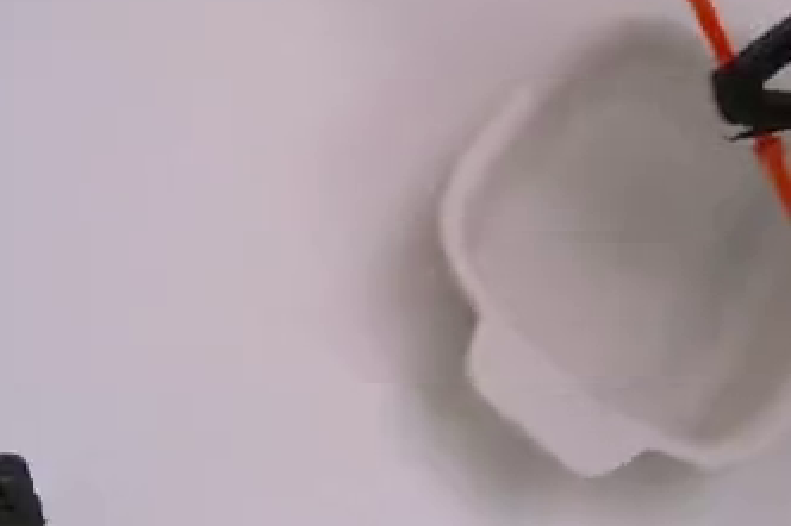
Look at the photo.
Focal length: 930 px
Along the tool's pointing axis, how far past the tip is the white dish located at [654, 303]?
0.238 m

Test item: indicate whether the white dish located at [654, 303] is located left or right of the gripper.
right

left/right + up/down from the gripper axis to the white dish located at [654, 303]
0.064 m right, 0.140 m down

